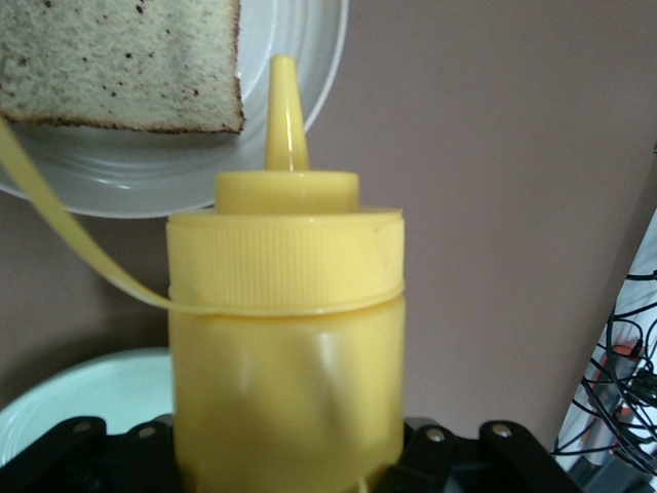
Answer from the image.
The surface at (541,238) is at a depth of 367 millimeters.
From the surface at (524,409) to the surface at (191,164) it is 490 millimeters.
From where the picture was taken, the surface at (337,427) is about 77 millimeters away.
Looking through the camera, the surface at (54,408) is about 237 millimeters away.
The range offset of the surface at (191,164) beyond the surface at (223,361) is 134 millimeters.
Of the surface at (524,409) and the surface at (567,450), the one with the larger depth is the surface at (567,450).
Between the surface at (541,238) and the surface at (567,450), the distance is 420 millimeters.
